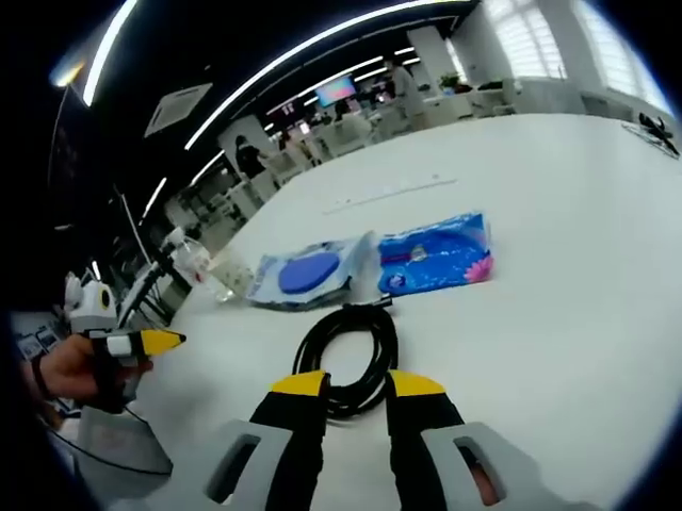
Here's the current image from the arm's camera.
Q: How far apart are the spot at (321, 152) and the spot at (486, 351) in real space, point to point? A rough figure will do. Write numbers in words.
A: Three hundred fourteen centimetres.
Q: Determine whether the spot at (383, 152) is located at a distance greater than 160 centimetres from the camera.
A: No.
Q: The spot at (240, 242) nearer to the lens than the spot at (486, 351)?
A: No.
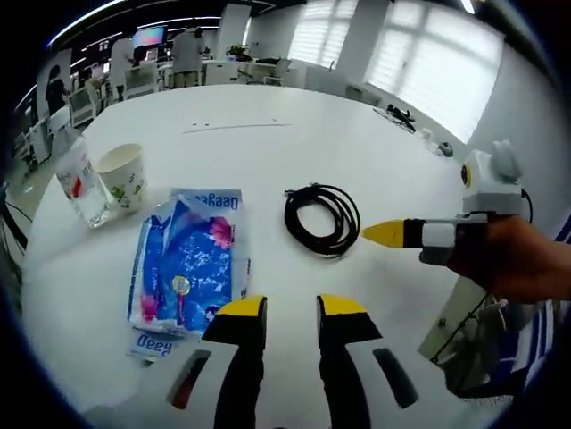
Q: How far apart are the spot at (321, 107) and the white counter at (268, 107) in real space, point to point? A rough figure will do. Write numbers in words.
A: Twenty-nine centimetres.
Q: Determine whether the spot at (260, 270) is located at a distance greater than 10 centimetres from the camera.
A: Yes.
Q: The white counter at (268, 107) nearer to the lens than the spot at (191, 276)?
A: No.
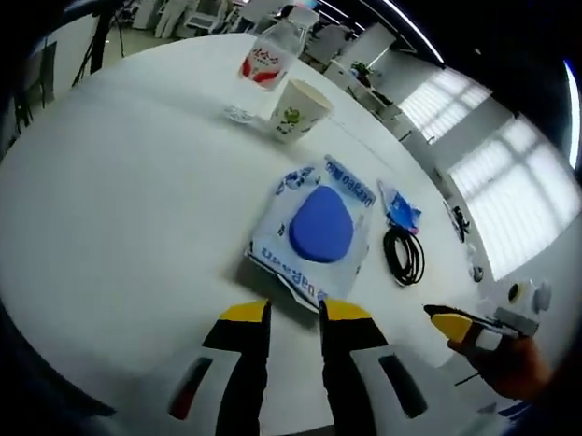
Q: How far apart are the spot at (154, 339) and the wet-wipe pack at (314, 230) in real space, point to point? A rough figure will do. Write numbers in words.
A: Eighteen centimetres.
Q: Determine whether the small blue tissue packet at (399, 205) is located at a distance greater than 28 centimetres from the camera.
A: Yes.
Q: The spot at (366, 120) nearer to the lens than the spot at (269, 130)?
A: No.
